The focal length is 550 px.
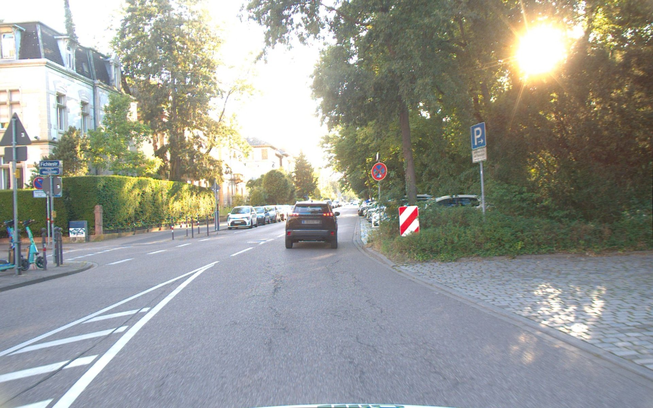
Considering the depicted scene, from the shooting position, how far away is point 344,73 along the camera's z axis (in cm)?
1448

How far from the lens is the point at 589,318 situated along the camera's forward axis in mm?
7138

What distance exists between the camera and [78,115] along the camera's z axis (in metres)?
38.1

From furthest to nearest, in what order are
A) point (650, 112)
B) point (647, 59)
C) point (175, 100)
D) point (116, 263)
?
point (175, 100)
point (116, 263)
point (647, 59)
point (650, 112)

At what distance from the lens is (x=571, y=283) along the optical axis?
974cm

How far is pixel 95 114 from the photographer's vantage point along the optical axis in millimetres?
40580

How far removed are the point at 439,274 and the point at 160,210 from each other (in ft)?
93.2

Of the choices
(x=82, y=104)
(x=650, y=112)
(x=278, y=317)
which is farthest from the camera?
(x=82, y=104)

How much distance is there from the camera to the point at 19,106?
114ft

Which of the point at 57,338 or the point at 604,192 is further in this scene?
the point at 604,192

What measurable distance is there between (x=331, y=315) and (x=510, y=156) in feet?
29.7

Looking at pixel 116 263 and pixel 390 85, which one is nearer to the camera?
pixel 390 85

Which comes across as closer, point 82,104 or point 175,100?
point 82,104

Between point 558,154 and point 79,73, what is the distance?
35090 mm

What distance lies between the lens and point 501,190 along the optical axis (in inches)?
571

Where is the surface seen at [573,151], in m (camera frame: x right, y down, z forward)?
(6.16, -1.20, 13.98)

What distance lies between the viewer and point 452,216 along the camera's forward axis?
48.4 ft

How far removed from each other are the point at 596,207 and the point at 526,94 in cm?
348

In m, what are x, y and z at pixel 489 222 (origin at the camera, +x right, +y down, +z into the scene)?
(4.02, 0.53, 14.04)

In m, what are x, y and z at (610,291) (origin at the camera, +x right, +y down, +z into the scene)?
(4.40, 1.37, 8.68)

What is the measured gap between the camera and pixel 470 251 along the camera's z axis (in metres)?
13.8

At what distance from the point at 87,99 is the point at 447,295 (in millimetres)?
37058

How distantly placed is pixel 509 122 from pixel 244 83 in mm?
40391
